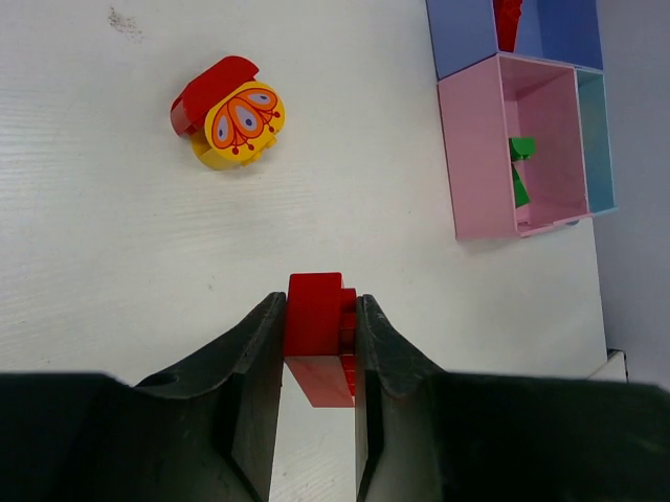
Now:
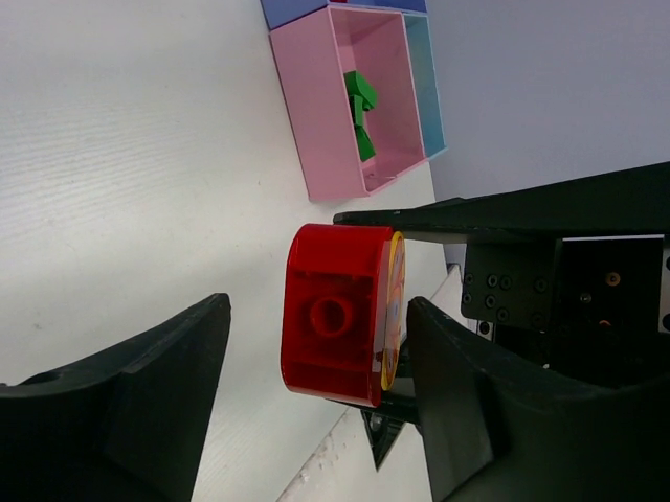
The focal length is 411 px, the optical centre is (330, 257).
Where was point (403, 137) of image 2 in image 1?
[565, 191]
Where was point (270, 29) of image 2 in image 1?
[439, 79]
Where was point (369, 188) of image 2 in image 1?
[521, 230]
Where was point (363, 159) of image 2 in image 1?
[518, 205]
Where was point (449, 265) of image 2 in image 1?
[611, 350]
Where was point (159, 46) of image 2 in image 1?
[344, 86]
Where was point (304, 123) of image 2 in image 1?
[460, 164]
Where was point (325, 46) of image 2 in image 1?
[489, 91]
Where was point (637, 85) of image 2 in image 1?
out of view
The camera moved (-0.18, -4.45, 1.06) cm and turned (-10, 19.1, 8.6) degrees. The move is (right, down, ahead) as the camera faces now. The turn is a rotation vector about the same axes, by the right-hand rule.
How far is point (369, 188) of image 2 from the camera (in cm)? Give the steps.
Same point in image 1: (521, 230)
Lens distortion: small
Corrected for the turn = (521, 230) rotated by (10, -19.1, -8.6) degrees = (364, 145)
Disparity in y = 145 - 188 = -43 px
Pixels from centre = 145 - 257 = -112 px
Depth = (focal length * move down - pixels from centre * move ahead) / disparity = (411 * (-4.45) - (-112) * 1.06) / (-43) = (-1828.95 - (-118.72)) / (-43) = -1710.23 / (-43) = 39.8 cm
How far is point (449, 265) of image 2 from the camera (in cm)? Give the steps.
Same point in image 1: (611, 350)
Lens distortion: small
Corrected for the turn = (611, 350) rotated by (10, -19.1, -8.6) degrees = (444, 242)
Disparity in y = 242 - 265 = -23 px
Pixels from centre = 242 - 257 = -15 px
Depth = (focal length * move down - pixels from centre * move ahead) / disparity = (411 * (-4.45) - (-15) * 1.06) / (-23) = (-1828.95 - (-15.9)) / (-23) = -1813.05 / (-23) = 78.8 cm
